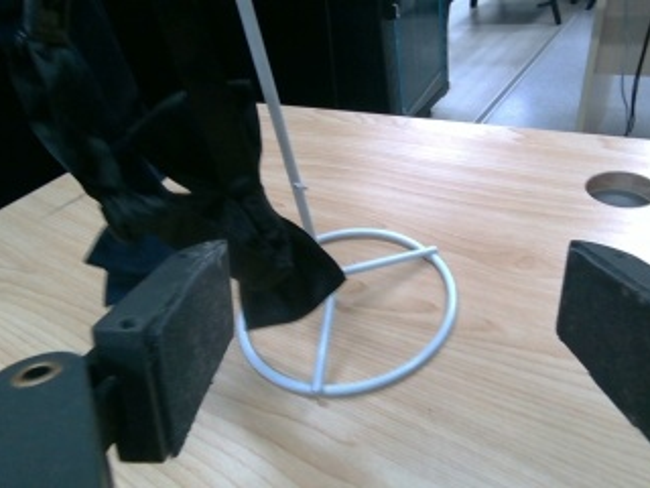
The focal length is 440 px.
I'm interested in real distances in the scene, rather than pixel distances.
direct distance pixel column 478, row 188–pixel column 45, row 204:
17 inches
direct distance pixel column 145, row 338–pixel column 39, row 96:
5 inches
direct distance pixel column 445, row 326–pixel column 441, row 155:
8 inches
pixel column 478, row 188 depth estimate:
14 inches
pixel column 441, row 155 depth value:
16 inches
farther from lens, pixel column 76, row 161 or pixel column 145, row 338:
pixel column 76, row 161
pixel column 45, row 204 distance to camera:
19 inches
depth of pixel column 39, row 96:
6 inches
